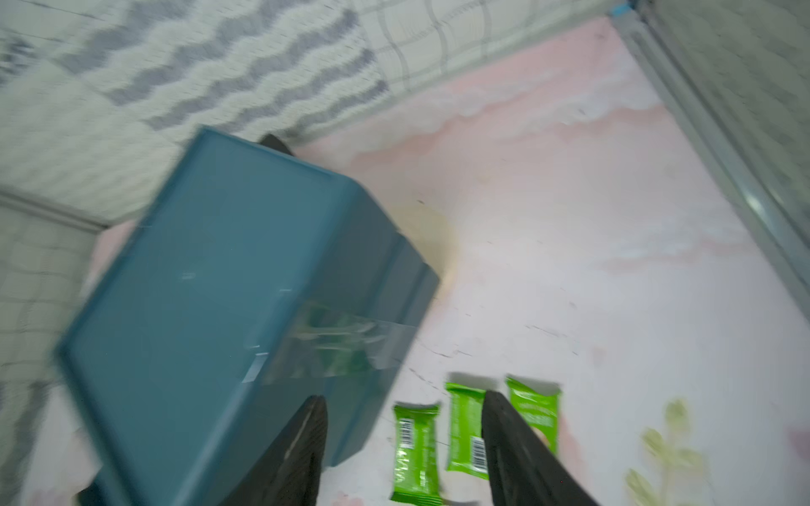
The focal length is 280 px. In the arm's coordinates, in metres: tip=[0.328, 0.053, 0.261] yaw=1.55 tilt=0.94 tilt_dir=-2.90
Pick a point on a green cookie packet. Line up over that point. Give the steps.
Green cookie packet: pixel (535, 406)
Spot straight below the gripper: (477, 396)
Offset right in the image ≈ 0.055 m
Offset up in the image ≈ -0.008 m
Image right, in the arm's axes = (cos(yaw), sin(yaw)) = (cos(1.55), sin(1.55)) = (0.021, 1.000)
Image up, in the arm's axes = (-sin(yaw), cos(yaw)) = (-1.000, 0.021)
Move = offset right × image right + offset up × image up = 0.055 × (0.021, 1.000) + (-0.008) × (-1.000, 0.021) = (0.009, 0.055) m
Target = tip + move = (0.328, 0.053) + (0.009, 0.055) = (0.337, 0.108) m
Length of the move = √(0.009² + 0.055²) = 0.056 m
Lined up before the move (within 0.02 m)? 0.056 ≥ 0.02, so no
